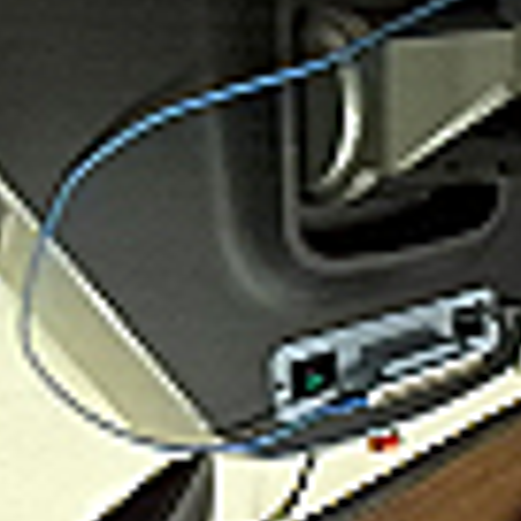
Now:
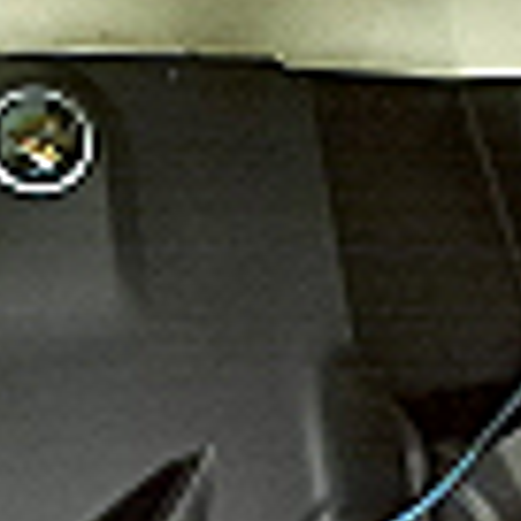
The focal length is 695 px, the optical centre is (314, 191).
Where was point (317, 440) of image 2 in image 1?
[203, 1]
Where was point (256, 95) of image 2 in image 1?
out of view
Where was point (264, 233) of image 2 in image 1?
out of view
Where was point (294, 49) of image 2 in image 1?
out of view
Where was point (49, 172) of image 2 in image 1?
out of view
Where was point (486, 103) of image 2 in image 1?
out of view
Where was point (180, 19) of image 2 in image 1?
out of view
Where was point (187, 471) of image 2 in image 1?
on the gripper
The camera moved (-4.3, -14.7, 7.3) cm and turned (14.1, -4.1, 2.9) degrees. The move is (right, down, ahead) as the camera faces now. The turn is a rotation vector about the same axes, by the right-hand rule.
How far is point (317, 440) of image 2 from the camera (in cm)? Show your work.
Match in image 1: (203, 1)
Lens distortion: small
Corrected for the turn = (203, 1) rotated by (-14.1, 4.1, -2.9) degrees = (252, 182)
Parallax in y = 182 - 440 = -258 px
Pixels from centre = 182 - 191 = -9 px
Depth = (focal length × move down - pixels from centre × move ahead) / parallax = (695 × (-14.7) - (-9) × 7.3) / (-258) = (-10216.5 - (-65.7)) / (-258) = -10150.8 / (-258) = 39.3 cm
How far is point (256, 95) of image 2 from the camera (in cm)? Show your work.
Match in image 1: out of view, so can't triangulate
Depth ≈ 43.4 cm
